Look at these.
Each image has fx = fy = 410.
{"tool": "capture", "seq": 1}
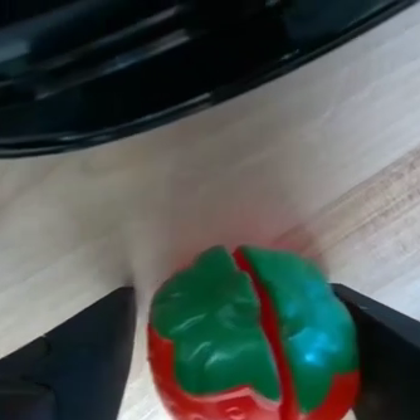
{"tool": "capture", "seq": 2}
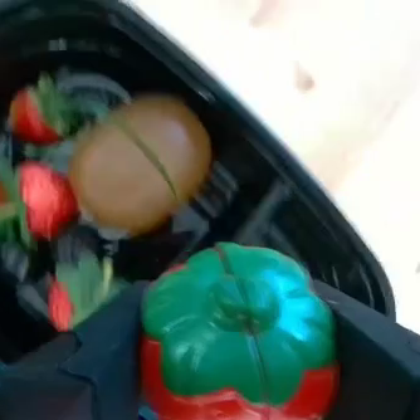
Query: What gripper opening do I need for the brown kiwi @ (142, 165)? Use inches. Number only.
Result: 2.6
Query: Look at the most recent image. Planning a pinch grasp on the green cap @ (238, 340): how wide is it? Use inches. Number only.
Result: 1.5
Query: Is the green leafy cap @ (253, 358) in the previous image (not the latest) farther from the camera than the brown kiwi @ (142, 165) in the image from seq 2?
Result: No
